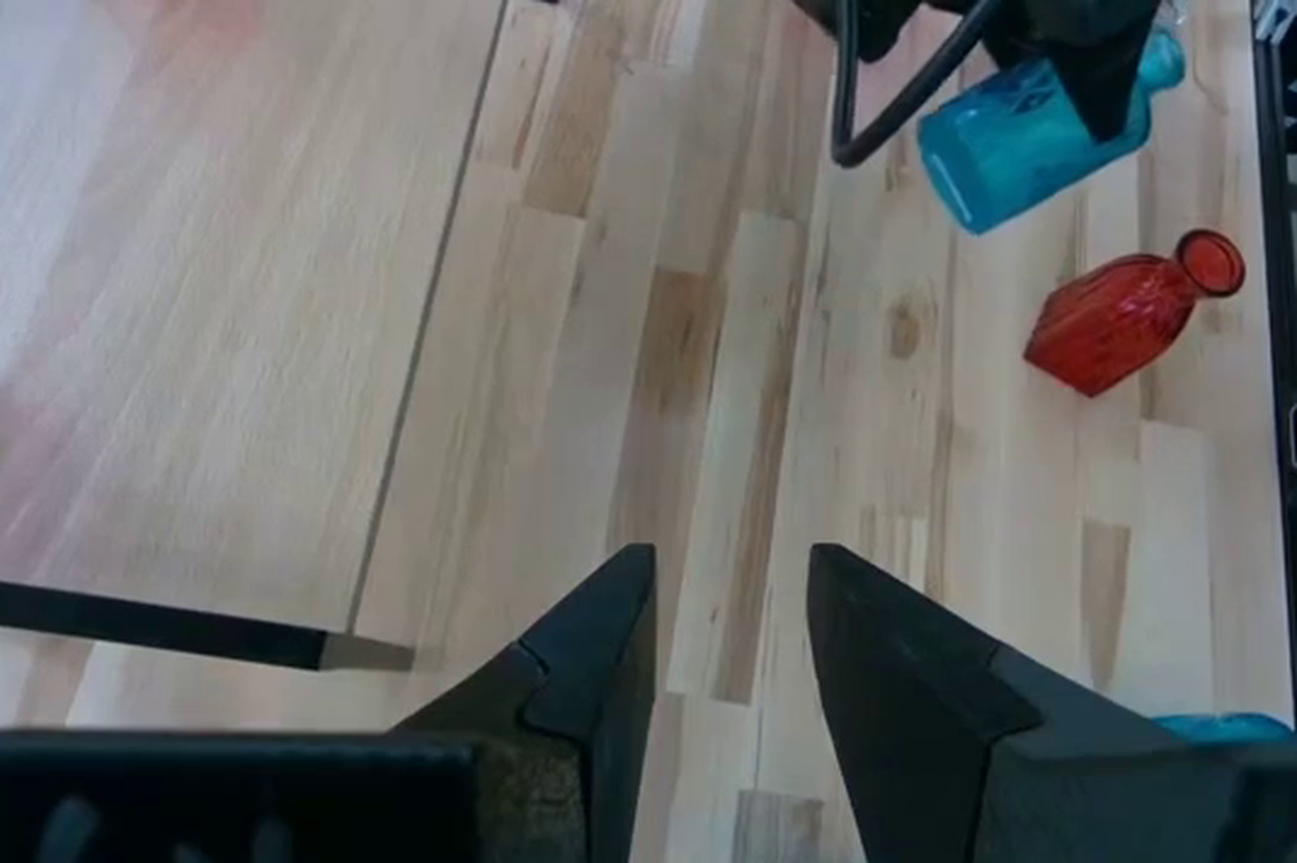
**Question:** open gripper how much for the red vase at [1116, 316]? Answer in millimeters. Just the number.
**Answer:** 57

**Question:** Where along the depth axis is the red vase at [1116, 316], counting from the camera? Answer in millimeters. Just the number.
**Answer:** 425

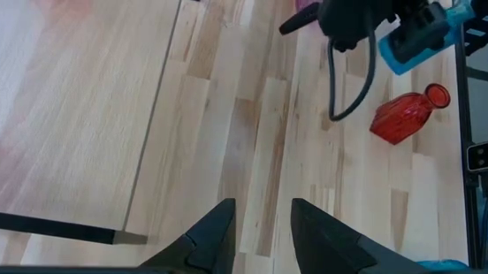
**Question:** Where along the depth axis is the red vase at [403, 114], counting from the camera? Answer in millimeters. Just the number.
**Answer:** 424

